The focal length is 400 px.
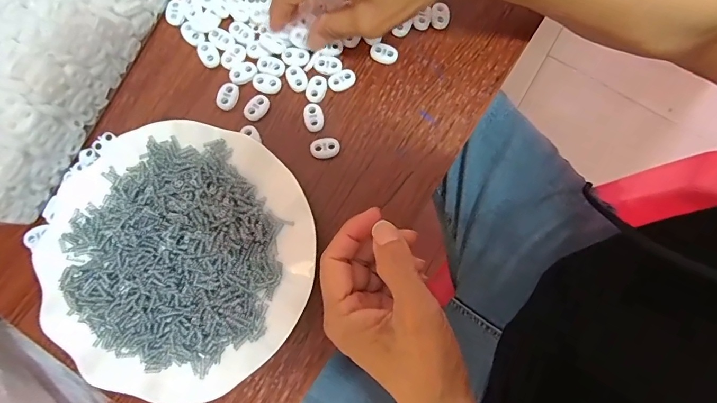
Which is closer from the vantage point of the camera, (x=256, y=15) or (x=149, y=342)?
(x=149, y=342)

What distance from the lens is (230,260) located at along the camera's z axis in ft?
0.932

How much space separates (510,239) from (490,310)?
79mm

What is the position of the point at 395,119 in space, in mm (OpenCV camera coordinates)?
(30, -66, 323)

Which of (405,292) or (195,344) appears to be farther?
(195,344)

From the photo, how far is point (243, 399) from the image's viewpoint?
288mm

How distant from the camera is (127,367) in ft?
0.877

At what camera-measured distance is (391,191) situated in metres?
0.313

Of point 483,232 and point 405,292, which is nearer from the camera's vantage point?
point 405,292

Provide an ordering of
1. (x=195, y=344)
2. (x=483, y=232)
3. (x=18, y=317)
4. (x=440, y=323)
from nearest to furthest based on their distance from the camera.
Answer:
1. (x=440, y=323)
2. (x=195, y=344)
3. (x=18, y=317)
4. (x=483, y=232)

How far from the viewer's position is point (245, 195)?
0.294m

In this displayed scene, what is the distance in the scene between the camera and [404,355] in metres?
0.215

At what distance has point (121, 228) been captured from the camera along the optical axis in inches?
10.93

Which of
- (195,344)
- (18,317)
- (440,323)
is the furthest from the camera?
(18,317)

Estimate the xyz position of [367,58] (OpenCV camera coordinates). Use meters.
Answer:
(0.007, -0.117, 0.330)

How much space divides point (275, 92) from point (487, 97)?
0.568 feet

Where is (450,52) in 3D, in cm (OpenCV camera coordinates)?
(7.7, -12.6, 33.7)

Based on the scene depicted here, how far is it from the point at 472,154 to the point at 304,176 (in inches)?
9.05

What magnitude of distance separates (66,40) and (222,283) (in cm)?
19.2

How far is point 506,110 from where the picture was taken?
17.96 inches

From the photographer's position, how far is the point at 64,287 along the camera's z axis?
0.274 m

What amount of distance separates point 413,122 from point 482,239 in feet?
0.603
